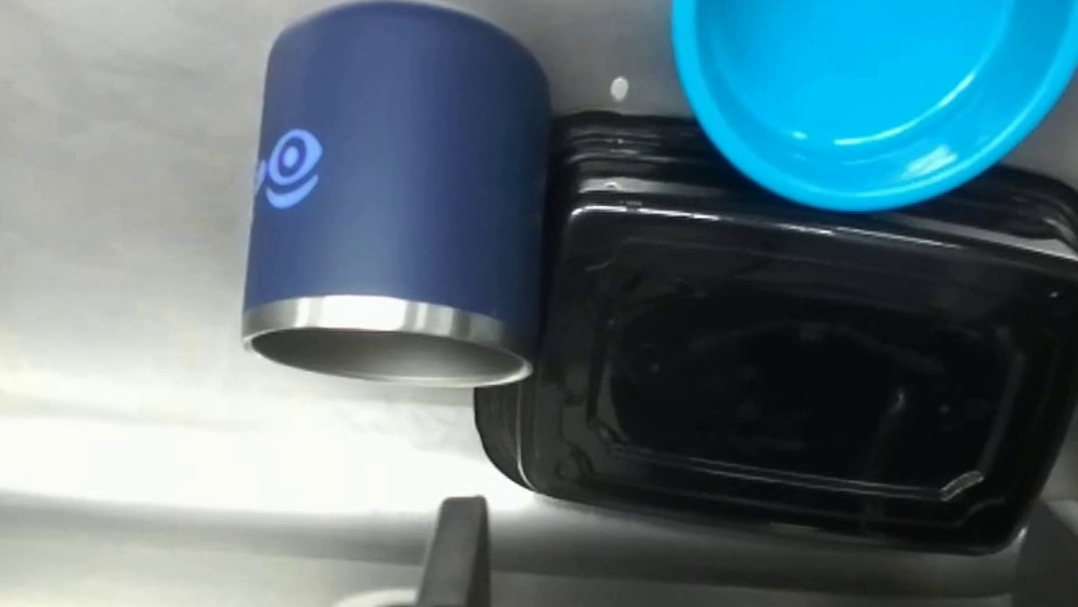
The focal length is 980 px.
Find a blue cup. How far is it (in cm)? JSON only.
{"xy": [400, 182], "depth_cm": 26.3}
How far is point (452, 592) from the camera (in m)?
0.126
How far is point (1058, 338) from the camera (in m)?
0.314
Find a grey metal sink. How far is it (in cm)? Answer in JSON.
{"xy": [46, 235], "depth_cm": 35.6}
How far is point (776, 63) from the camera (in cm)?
32.9
